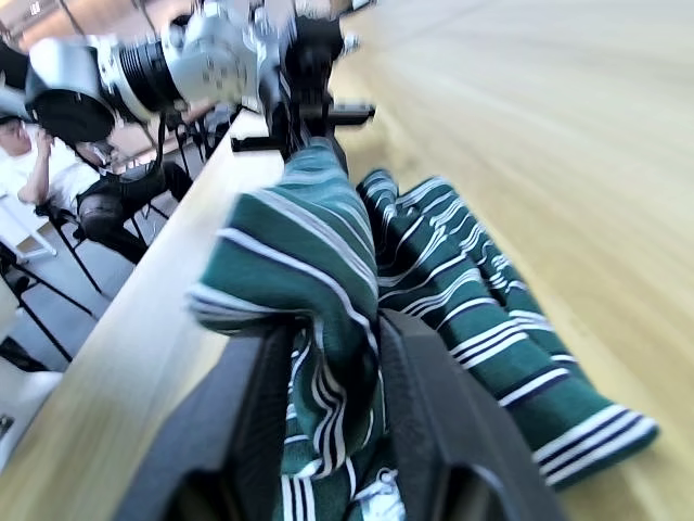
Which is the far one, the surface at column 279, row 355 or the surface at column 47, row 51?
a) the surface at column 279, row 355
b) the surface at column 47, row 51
b
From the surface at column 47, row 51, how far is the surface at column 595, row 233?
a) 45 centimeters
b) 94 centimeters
a
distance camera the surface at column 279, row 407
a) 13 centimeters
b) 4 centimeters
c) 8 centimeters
c
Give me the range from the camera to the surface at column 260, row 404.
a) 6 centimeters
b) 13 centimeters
a
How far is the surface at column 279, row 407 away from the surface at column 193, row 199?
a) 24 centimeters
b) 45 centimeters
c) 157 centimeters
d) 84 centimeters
b
